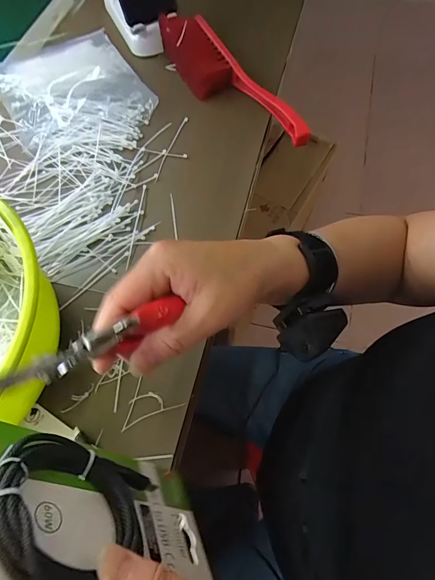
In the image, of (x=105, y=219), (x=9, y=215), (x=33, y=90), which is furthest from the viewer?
(x=33, y=90)

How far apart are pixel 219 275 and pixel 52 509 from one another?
0.15m

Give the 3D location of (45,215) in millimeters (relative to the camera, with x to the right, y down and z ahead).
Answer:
(-208, -89, 421)

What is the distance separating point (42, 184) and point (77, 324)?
8.19 inches

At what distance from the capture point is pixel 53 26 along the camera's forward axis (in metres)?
0.59

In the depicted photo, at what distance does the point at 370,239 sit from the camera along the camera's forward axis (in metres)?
0.31

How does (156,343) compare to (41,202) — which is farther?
(41,202)

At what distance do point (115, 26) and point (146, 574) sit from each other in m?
0.75

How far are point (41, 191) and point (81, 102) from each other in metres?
0.15

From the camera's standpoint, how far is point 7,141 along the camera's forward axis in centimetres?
48.3

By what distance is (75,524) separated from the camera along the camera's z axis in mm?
173

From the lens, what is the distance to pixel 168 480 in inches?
10.16

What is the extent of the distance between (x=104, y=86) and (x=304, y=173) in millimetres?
764

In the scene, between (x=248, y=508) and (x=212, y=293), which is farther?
(x=248, y=508)

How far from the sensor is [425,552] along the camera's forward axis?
7.59 inches

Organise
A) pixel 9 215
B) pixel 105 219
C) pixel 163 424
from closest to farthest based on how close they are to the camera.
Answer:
1. pixel 9 215
2. pixel 163 424
3. pixel 105 219

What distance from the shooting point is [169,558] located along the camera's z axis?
0.20 metres

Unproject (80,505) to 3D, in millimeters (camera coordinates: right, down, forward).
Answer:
(-73, 115, 185)

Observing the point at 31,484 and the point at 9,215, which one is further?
the point at 9,215

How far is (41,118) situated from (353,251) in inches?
17.65

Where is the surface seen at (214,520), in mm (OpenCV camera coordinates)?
(-7, 478, 722)

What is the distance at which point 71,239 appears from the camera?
40.7 cm

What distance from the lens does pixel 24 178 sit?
454 millimetres
